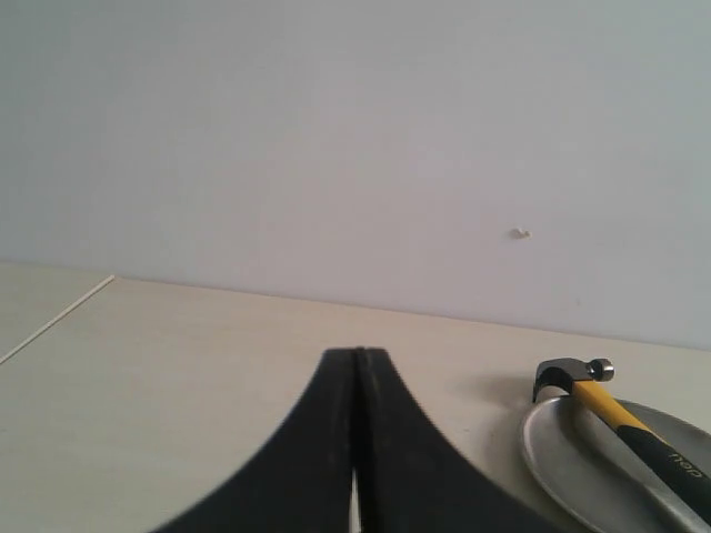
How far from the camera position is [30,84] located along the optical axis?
0.64m

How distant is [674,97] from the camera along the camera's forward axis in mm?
593

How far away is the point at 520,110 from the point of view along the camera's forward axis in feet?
2.01

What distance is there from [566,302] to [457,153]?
0.799 ft

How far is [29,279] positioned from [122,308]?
15.0 centimetres

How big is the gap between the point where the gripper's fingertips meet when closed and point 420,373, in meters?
0.48

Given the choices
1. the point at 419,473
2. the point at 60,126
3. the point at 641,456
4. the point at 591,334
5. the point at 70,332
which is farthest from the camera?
the point at 591,334

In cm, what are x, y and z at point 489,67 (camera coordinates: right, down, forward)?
(14.8, -18.9, 59.6)

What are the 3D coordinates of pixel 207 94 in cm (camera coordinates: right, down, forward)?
(-16.8, -16.9, 63.2)

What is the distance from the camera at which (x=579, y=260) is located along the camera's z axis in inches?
26.64

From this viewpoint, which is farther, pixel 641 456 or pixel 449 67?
pixel 449 67

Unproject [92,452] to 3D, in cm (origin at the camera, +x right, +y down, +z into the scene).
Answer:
(-20.0, 16.2, 42.5)

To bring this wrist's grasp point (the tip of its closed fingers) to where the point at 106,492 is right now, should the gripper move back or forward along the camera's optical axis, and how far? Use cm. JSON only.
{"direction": "forward", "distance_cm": 27.0}

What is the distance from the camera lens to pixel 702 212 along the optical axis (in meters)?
0.64

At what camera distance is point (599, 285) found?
0.69m

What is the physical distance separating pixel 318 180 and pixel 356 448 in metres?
0.58

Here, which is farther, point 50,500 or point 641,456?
point 641,456

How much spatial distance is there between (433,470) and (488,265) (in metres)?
0.64

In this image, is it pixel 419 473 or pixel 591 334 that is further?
pixel 591 334

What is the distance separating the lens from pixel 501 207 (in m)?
0.66

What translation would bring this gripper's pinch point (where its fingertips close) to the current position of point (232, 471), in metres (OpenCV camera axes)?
(-0.094, 0.144, 0.302)

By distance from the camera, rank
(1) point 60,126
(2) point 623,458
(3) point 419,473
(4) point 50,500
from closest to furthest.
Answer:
(3) point 419,473 → (4) point 50,500 → (2) point 623,458 → (1) point 60,126

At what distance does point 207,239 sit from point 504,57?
16.44 inches

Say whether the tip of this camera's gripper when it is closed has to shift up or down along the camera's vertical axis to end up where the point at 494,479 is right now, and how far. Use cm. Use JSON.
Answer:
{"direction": "down", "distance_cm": 15.8}

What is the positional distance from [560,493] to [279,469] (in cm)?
41.8

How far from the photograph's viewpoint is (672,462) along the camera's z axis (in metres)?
0.41

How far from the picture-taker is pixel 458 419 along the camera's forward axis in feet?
1.68
